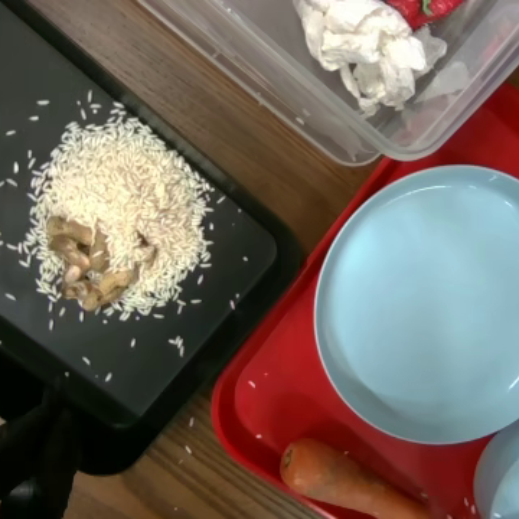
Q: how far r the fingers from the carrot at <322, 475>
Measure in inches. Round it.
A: Around 9 in to the carrot at <322, 475>.
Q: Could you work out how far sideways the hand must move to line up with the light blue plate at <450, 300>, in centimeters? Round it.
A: 10 cm to the right or so.
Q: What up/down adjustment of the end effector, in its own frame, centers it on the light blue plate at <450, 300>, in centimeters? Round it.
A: The gripper should go 9 cm down.
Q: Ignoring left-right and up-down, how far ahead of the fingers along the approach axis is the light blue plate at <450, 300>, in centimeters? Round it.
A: About 21 cm.
